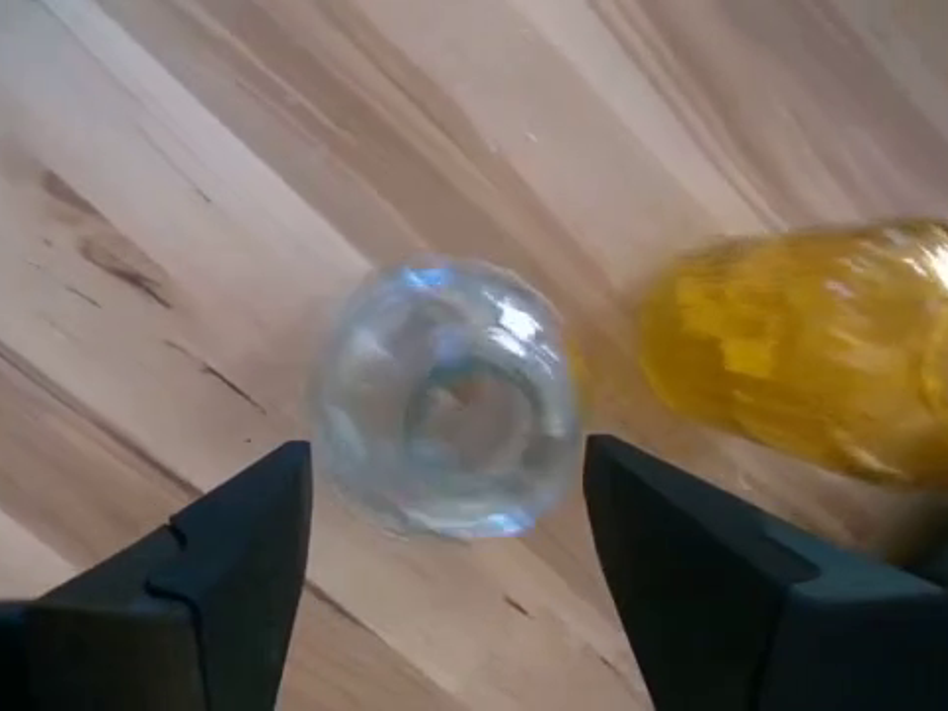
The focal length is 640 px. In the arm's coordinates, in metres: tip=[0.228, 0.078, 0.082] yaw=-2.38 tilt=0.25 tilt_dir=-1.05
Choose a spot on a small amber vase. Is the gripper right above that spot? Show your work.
Small amber vase: at (822, 356)
Going straight down, the gripper lands at: (404, 380)
Gap right in the picture ≈ 0.085 m
Gap up in the picture ≈ 0.015 m
Picture right, in the arm's axes = (cos(yaw), sin(yaw)) = (cos(-2.38), sin(-2.38)) = (-0.724, -0.690)
Picture up, in the arm's axes = (-sin(yaw), cos(yaw)) = (0.690, -0.724)
Move = gap right * picture right + gap up * picture up = 0.085 * (-0.724, -0.690) + 0.015 * (0.690, -0.724) = (-0.051, -0.070) m
New position = tip + move = (0.228, 0.078) + (-0.051, -0.070) = (0.177, 0.008) m
Distance to move = sqrt((-0.051)^2 + (-0.070)^2) = 0.087 m
Lined up (within 0.02 m)? 0.087 >= 0.02, so no
